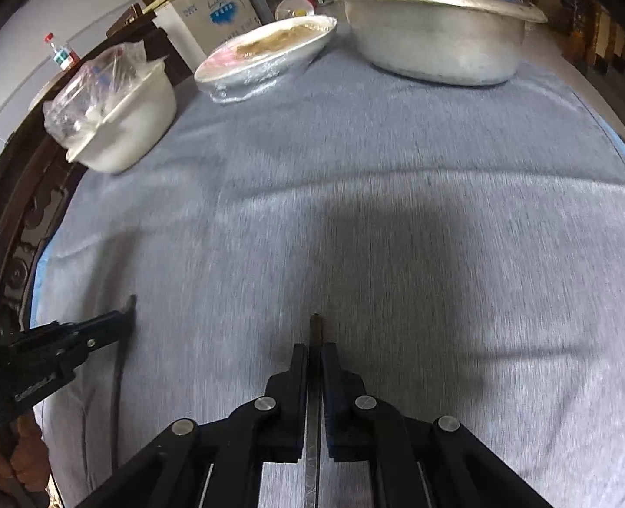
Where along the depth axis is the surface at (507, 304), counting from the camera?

Depth: 9.8 centimeters.

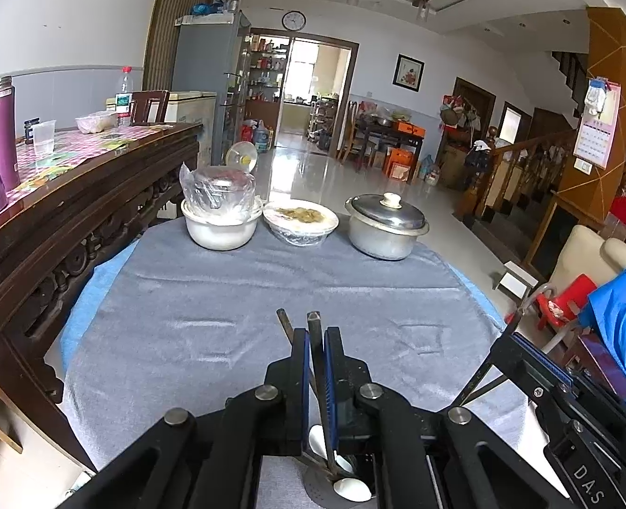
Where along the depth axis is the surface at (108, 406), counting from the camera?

Depth: 24.7 centimeters.

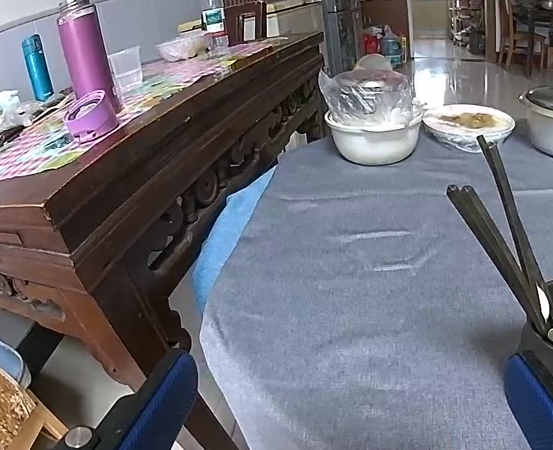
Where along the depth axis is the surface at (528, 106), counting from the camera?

Depth: 59.7 centimeters.

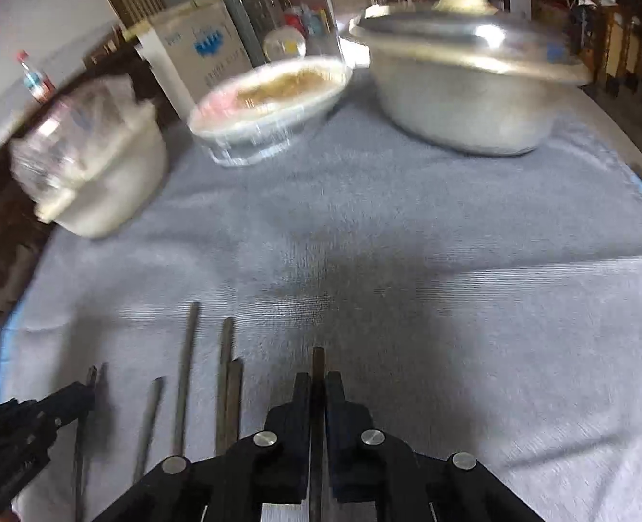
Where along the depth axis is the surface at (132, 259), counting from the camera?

Depth: 21.7 centimeters.

